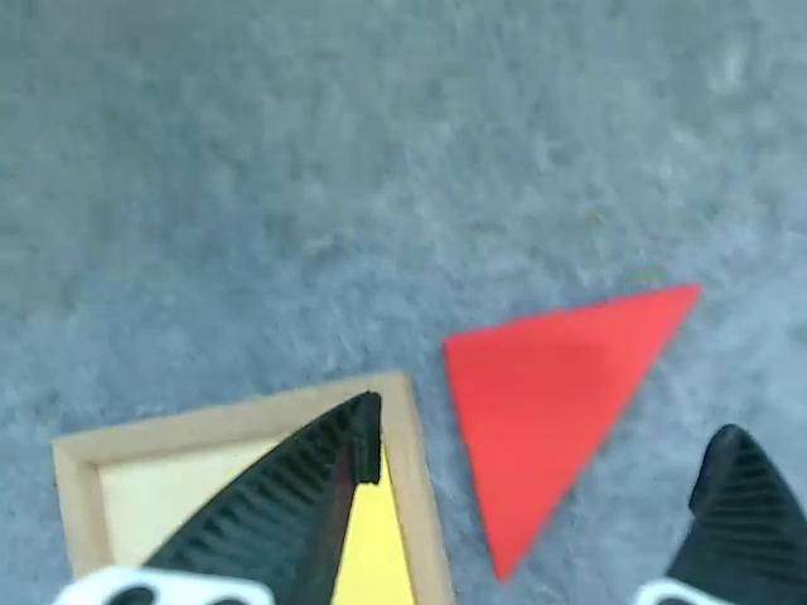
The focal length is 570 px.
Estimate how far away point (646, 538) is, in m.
0.157
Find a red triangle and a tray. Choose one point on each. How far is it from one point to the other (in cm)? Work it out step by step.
Red triangle: at (555, 380), depth ≈ 16.0 cm
Tray: at (238, 422), depth ≈ 17.7 cm
Gap in the image plane ≈ 9.6 cm
Depth gap = 17.7 − 16.0 = 1.7 cm
Straight-line distance = √(gap in the image plane² + depth gap²) = √(9.6² + 1.7²) = 9.7 cm
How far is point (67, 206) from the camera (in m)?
0.203
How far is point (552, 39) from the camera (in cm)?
16.2
